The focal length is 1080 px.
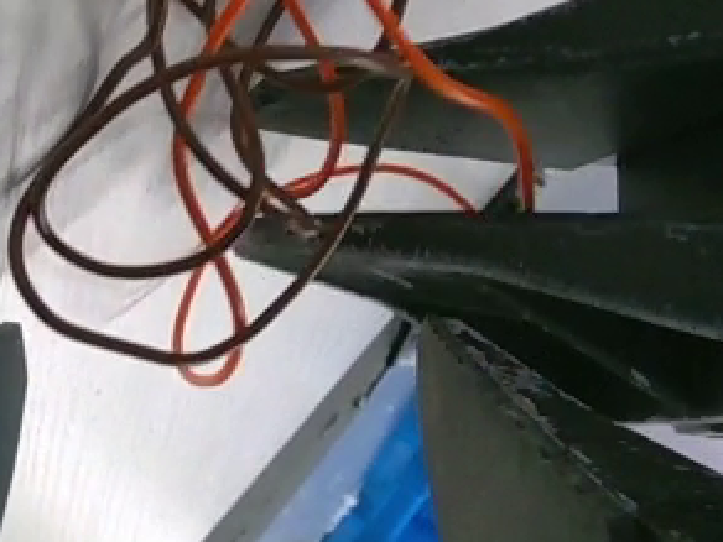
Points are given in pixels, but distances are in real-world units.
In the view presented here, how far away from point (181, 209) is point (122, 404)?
0.06 metres

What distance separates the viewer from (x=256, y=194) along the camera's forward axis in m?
0.17

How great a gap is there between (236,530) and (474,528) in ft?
1.37

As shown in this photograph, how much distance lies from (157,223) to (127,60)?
5.3 cm

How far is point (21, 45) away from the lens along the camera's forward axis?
12.7 cm

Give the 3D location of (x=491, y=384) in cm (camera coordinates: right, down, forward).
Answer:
(1.3, 1.1, 11.5)

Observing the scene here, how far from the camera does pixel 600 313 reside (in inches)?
7.18

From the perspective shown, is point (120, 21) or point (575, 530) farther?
point (120, 21)

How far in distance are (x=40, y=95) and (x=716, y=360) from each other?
4.44 inches

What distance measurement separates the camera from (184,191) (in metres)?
0.19

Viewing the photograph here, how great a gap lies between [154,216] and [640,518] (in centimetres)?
13.3

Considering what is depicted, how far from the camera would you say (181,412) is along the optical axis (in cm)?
30.0

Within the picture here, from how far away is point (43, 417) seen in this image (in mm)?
206

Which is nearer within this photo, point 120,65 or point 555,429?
point 555,429

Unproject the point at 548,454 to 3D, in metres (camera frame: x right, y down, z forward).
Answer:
(0.015, 0.015, 0.096)

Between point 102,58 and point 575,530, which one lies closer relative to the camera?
point 575,530

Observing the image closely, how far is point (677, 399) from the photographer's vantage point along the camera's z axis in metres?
0.18

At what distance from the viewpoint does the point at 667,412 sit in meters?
0.19

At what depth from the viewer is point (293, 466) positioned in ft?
1.86

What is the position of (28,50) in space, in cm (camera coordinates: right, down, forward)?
(-4.2, -2.8, 12.9)
